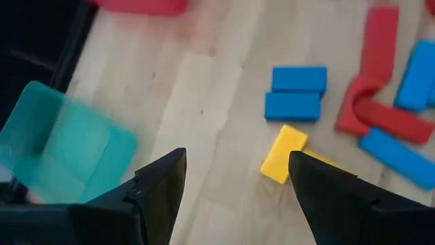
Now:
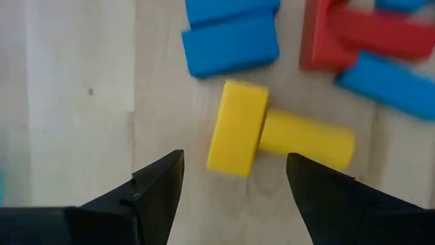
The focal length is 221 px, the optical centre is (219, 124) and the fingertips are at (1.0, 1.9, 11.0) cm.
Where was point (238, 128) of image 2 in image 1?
[283, 153]
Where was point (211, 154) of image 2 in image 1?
[264, 165]
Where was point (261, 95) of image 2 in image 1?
[302, 137]
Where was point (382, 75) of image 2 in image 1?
[389, 147]
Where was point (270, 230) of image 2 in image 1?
[289, 236]
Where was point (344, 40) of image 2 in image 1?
[365, 119]
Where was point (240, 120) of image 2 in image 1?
[286, 149]
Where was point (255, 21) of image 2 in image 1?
[308, 96]
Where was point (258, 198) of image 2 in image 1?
[286, 210]
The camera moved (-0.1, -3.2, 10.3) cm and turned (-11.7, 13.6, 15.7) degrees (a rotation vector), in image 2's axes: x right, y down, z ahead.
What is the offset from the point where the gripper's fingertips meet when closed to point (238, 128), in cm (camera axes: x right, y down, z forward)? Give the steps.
In image 1: (283, 153)
Lens distortion: small
Without the rotation = (283, 153) rotated by (11.7, -13.6, -15.7) degrees = (228, 97)
Shift in y = 97 - 128 = -31 px
Pixels from centre = 97 - 124 = -27 px
Depth = (focal length * move down - pixels from centre * move ahead) / shift = (221 * (-3.2) - (-27) * 10.3) / (-31) = (-707.2 - (-278.1)) / (-31) = -429.1 / (-31) = 13.8 cm
Right of the camera = (x - centre x) * depth / focal length = (238 - 219) * 13.8 / 221 = 1.2 cm
Down from the camera = (y - centre y) * depth / focal length = (128 - 124) * 13.8 / 221 = 0.2 cm
From the fingertips = (right, down, depth) - fingertips = (1.2, 0.2, 13.8) - (1.0, 1.9, 11.0) = (0.2, -1.7, 2.8) cm
Between the fingers? no
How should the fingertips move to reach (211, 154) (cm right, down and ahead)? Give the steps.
In image 1: (264, 165)
Lens distortion: small
Without the rotation = (264, 165) rotated by (11.7, -13.6, -15.7) degrees = (214, 113)
Shift in y = 113 - 154 = -41 px
Pixels from centre = 113 - 124 = -11 px
Depth = (focal length * move down - pixels from centre * move ahead) / shift = (221 * (-3.2) - (-11) * 10.3) / (-41) = (-707.2 - (-113.3)) / (-41) = -593.9 / (-41) = 14.5 cm
Right of the camera = (x - centre x) * depth / focal length = (211 - 219) * 14.5 / 221 = -0.5 cm
Down from the camera = (y - centre y) * depth / focal length = (154 - 124) * 14.5 / 221 = 2.0 cm
From the fingertips = (right, down, depth) - fingertips = (-0.5, 2.0, 14.5) - (1.0, 1.9, 11.0) = (-1.5, 0.1, 3.5) cm
Between the fingers? no
